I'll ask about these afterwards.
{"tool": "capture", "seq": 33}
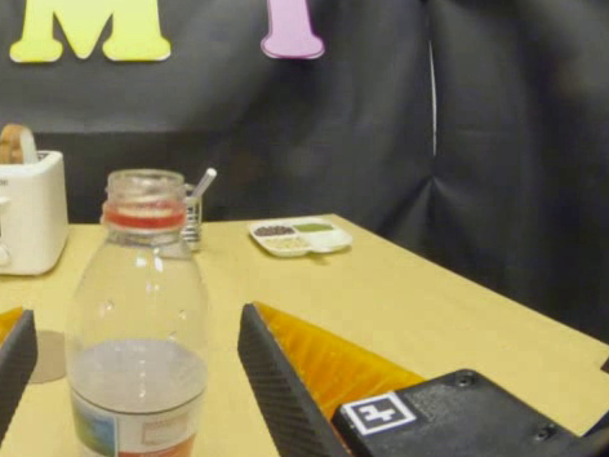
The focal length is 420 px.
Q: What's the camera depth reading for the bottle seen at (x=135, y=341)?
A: It's 5.3 in away.
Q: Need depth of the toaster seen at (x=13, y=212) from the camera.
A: The camera is 16.8 in from the toaster seen at (x=13, y=212).
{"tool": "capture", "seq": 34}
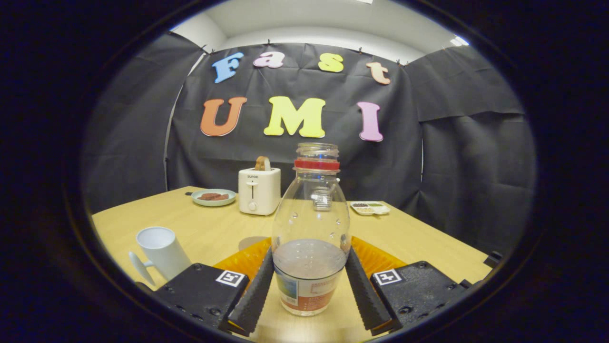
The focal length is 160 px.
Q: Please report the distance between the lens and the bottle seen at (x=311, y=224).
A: It's 3.8 in away.
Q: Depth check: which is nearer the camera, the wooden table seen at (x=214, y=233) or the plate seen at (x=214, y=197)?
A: I'd say the wooden table.
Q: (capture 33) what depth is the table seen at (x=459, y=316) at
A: Approximately 18.8 in.
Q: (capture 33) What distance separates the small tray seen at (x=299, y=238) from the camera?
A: Its depth is about 27.9 in.
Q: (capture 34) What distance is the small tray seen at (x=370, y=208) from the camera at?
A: The depth is 24.3 in.
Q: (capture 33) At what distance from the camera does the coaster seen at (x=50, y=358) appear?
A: That's 12.2 in.
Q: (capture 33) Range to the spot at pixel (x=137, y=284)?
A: 5.4 in, roughly.
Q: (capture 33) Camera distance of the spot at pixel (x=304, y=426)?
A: That's 3.8 in.
